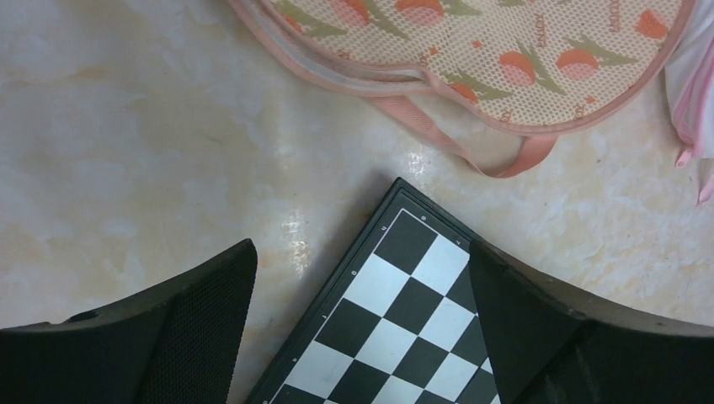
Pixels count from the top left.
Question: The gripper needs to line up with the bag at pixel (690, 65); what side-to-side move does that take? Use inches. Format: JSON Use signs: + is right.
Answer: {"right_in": 10.3}

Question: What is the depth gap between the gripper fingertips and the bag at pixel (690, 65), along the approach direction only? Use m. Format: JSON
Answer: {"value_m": 0.187}

